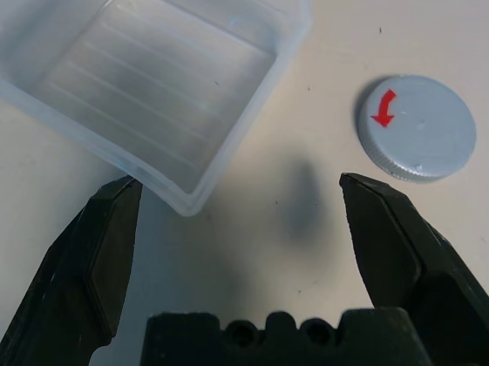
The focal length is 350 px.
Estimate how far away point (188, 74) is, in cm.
13.2
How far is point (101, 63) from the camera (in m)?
0.133
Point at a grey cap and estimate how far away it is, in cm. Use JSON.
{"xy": [417, 126], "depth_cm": 11.9}
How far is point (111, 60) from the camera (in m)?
0.133
